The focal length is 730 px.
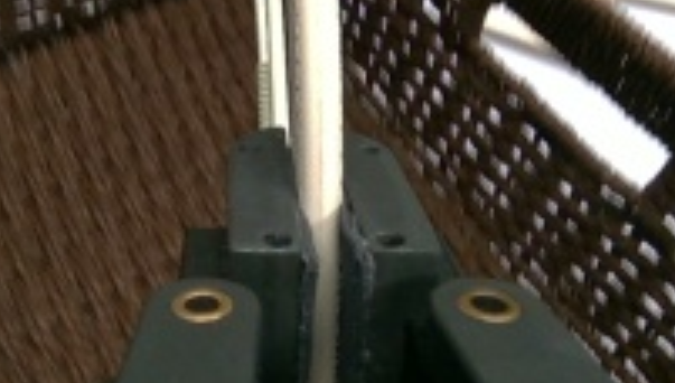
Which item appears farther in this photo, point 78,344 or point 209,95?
point 209,95

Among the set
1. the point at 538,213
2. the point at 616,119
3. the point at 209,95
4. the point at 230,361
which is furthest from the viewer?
the point at 616,119

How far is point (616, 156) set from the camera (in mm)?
366

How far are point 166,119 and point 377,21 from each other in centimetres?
10.2

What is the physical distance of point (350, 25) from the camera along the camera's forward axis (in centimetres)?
33.8

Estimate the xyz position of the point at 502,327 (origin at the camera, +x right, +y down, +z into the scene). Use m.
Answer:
(0.015, 0.013, 0.073)

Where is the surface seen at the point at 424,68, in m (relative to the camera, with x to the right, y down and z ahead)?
(0.035, -0.051, 0.308)

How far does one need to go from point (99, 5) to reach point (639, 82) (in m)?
0.234

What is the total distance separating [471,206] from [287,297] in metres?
0.244

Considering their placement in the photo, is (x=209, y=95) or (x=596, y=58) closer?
(x=596, y=58)

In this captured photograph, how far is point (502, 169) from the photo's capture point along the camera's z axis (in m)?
0.297

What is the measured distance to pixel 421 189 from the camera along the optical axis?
32.6 centimetres

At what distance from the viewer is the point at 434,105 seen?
31.2 centimetres

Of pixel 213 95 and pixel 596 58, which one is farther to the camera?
pixel 213 95

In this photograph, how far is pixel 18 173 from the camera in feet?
0.948

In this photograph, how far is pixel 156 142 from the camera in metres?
0.309

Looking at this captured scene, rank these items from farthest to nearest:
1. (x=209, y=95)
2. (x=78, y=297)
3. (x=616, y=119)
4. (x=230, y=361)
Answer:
(x=616, y=119) → (x=209, y=95) → (x=78, y=297) → (x=230, y=361)

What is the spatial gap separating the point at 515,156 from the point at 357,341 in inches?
8.50

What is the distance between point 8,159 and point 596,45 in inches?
8.92

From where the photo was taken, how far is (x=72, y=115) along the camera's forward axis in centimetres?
30.8

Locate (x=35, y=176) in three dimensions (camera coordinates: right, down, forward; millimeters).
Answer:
(-126, -6, 289)

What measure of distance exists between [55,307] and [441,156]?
0.170 metres

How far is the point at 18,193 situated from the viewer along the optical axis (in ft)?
0.932
